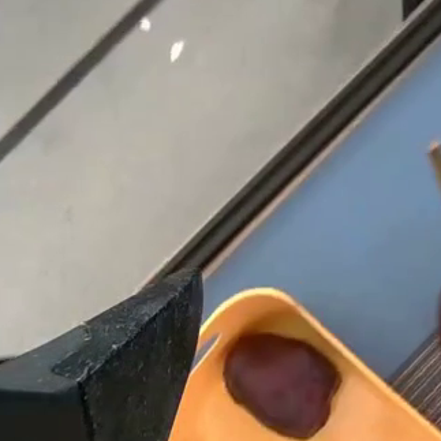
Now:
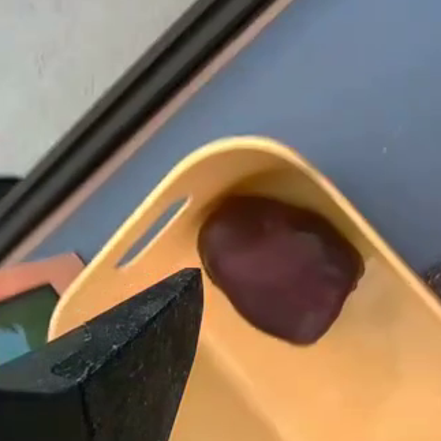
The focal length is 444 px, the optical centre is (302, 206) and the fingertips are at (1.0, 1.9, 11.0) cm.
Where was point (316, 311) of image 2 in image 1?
[307, 411]
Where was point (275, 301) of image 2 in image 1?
[280, 404]
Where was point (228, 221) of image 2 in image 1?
[245, 351]
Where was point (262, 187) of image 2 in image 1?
[268, 328]
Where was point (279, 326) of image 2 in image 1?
[283, 425]
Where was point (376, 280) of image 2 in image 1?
[352, 389]
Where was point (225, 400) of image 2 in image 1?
out of view
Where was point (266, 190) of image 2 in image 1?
[271, 329]
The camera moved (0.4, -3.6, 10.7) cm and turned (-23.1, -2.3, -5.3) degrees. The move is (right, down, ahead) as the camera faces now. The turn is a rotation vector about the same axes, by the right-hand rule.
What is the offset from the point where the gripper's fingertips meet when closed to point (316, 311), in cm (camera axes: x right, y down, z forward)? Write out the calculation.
Match in image 1: (307, 411)
Lens distortion: small
With the camera's turn undone = (307, 411) rotated by (23.1, 2.3, 5.3) degrees = (314, 220)
Parallax in y = 220 − 311 = -91 px
Pixels from centre = 220 − 206 = 14 px
Depth = (focal length × move down − pixels from centre × move ahead) ÷ parallax = (444 × (-3.6) − 14 × 10.7) ÷ (-91) = (-1598.4 − 149.8) ÷ (-91) = -1748.2 ÷ (-91) = 19.2 cm
Right of the camera = (x − centre x) × depth ÷ focal length = (316 − 302) × 19.2 ÷ 444 = 0.6 cm
Down from the camera = (y − centre y) × depth ÷ focal length = (311 − 206) × 19.2 ÷ 444 = 4.5 cm
From the fingertips = (right, down, depth) − fingertips = (0.6, 4.5, 19.2) − (1.0, 1.9, 11.0) = (-0.4, 2.6, 8.2) cm
Is that point where the fingertips would close? no
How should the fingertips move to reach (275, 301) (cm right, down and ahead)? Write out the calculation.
Match in image 1: (280, 404)
Lens distortion: small
With the camera's turn undone = (280, 404) rotated by (23.1, 2.3, 5.3) degrees = (290, 212)
Parallax in y = 212 − 301 = -89 px
Pixels from centre = 212 − 206 = 6 px
Depth = (focal length × move down − pixels from centre × move ahead) ÷ parallax = (444 × (-3.6) − 6 × 10.7) ÷ (-89) = (-1598.4 − 64.2) ÷ (-89) = -1662.6 ÷ (-89) = 18.7 cm
Right of the camera = (x − centre x) × depth ÷ focal length = (275 − 302) × 18.7 ÷ 444 = -1.1 cm
Down from the camera = (y − centre y) × depth ÷ focal length = (301 − 206) × 18.7 ÷ 444 = 4.0 cm
From the fingertips = (right, down, depth) − fingertips = (-1.1, 4.0, 18.7) − (1.0, 1.9, 11.0) = (-2.1, 2.1, 7.7) cm
Is that point where the fingertips would close? no
